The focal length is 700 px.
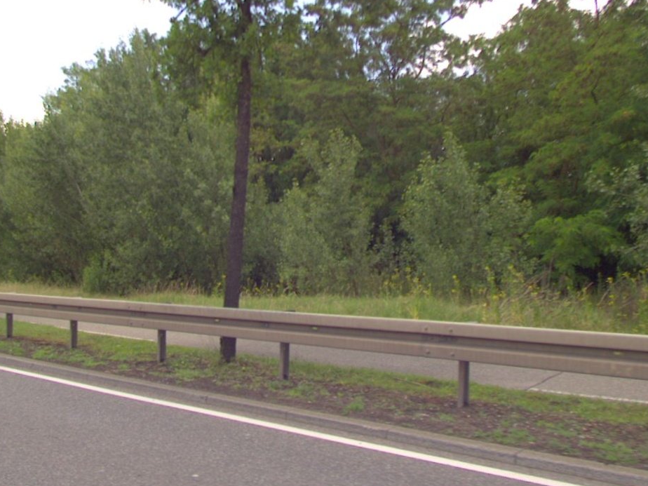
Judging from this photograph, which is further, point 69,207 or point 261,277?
point 69,207

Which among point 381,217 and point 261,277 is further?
point 381,217

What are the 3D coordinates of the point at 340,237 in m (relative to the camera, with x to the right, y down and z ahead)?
(0.35, -0.13, 16.51)

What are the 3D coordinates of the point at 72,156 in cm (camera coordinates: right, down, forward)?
(-757, -253, 2038)

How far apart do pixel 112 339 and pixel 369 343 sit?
6.18 metres

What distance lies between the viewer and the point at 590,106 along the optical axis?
18122 mm

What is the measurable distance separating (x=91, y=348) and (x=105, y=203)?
1274 centimetres

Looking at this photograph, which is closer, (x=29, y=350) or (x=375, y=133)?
(x=29, y=350)

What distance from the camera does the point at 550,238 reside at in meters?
19.7

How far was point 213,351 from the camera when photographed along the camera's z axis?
10055 mm

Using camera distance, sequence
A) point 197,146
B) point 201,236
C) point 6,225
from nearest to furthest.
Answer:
point 201,236, point 197,146, point 6,225

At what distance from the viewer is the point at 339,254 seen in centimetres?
1625

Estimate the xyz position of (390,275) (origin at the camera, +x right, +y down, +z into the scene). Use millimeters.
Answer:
(1823, 907, 20116)

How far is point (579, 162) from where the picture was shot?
19237mm

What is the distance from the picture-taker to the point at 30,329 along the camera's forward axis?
12.6 metres

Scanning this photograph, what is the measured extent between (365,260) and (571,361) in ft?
37.3

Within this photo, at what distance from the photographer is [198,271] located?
21.9 metres

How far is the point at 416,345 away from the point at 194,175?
41.7 feet

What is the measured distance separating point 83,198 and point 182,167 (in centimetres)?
468

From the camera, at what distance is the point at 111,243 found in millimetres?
19079

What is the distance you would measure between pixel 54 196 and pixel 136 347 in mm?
13083

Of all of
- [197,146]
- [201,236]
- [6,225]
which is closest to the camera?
[201,236]

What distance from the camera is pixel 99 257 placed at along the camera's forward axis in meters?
21.4
